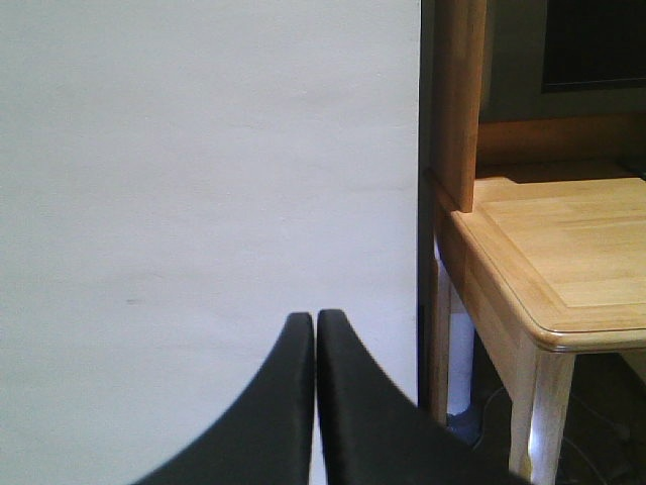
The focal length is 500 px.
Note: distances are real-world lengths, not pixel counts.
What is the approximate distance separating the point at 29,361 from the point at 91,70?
0.52 meters

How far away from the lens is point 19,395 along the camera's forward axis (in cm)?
89.4

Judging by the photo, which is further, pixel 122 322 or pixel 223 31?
pixel 122 322

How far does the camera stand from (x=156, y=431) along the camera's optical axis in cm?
93.3

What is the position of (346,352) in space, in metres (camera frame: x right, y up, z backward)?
(0.007, -0.025, -0.096)

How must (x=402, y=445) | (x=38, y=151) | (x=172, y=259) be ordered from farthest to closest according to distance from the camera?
(x=172, y=259) → (x=38, y=151) → (x=402, y=445)

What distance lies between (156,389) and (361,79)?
2.084 feet

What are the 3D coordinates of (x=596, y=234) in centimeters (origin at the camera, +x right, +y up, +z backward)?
(36.4, -1.9, -64.7)

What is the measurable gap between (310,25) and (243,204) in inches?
10.64

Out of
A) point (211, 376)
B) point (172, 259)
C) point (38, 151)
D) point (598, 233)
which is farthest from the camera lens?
point (211, 376)

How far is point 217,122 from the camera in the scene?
2.313 feet

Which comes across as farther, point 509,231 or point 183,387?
point 183,387

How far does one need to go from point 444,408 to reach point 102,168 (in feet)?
2.52

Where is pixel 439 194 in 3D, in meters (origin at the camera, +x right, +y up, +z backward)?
(0.210, 0.042, -0.823)

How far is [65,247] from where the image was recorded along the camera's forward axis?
779 millimetres

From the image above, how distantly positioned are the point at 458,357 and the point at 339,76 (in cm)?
65.1

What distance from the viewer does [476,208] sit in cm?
75.8

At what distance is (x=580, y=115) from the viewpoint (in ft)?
3.00

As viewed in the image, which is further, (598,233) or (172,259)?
(172,259)

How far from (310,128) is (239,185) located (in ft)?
0.44

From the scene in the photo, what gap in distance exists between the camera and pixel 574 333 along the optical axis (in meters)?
0.47

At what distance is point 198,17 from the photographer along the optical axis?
0.65 metres

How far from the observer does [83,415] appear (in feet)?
3.00
